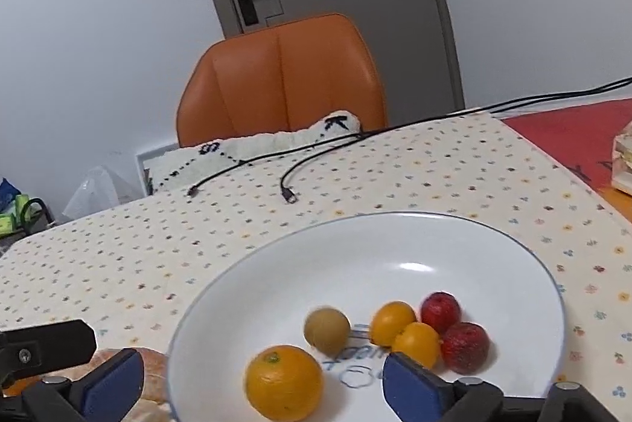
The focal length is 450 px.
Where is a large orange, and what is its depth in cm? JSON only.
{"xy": [283, 384], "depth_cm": 20.2}
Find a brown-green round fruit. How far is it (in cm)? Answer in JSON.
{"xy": [327, 330], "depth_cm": 23.9}
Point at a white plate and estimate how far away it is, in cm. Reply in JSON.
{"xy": [478, 242], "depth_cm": 25.0}
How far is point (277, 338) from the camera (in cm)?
27.3
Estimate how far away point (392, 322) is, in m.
0.23
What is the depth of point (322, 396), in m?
0.22
